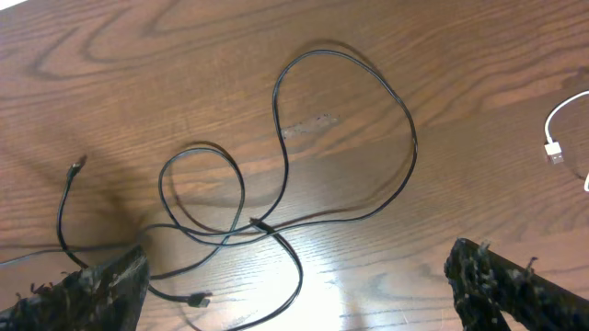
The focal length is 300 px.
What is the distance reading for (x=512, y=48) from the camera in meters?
0.382

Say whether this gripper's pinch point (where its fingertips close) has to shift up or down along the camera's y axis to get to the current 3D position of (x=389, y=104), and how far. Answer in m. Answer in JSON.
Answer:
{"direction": "up", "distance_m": 0.116}

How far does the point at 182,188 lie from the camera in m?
0.442

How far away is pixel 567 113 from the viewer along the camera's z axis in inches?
14.86

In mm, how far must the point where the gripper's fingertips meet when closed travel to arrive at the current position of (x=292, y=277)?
359

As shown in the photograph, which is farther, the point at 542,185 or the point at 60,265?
the point at 60,265

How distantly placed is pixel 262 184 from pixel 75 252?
324 mm

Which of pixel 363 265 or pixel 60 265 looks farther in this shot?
pixel 60 265

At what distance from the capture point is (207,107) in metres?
0.432

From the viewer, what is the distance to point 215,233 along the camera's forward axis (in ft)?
1.438

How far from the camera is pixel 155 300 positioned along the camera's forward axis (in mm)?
457

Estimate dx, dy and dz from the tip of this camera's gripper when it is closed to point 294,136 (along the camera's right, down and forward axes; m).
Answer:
(0.005, -0.074, 0.325)

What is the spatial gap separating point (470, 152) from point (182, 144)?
400 mm

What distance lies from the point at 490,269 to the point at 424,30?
1.306 ft

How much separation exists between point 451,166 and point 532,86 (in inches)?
5.61

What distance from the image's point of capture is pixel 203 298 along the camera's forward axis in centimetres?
44.7

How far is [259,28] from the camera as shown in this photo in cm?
41.8

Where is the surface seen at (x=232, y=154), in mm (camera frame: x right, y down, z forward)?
(-86, -13, 431)

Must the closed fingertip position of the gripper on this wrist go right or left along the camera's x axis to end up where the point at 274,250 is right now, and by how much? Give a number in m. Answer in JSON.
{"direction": "left", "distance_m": 0.024}

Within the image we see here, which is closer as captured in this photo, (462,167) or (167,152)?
(462,167)

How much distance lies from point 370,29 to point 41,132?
52.0 centimetres

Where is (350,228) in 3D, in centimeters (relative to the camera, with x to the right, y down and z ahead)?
(8.1, 9.0, 41.7)

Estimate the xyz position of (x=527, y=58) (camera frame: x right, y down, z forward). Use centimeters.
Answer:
(30.3, -13.6, 38.0)

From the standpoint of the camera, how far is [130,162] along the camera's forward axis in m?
0.450

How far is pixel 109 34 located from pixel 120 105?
107mm
